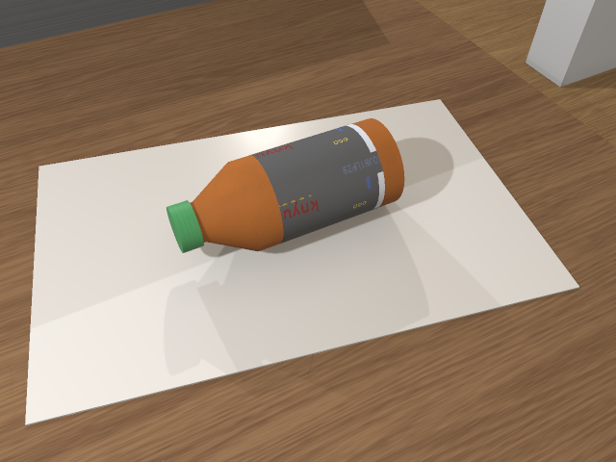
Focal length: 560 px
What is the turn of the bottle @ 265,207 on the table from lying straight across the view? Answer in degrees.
26

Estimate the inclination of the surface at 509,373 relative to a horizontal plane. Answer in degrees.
0

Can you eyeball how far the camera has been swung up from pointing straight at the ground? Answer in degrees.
42

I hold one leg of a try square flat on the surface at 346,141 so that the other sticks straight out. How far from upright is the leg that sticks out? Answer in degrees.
4

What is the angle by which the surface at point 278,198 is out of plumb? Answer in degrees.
43

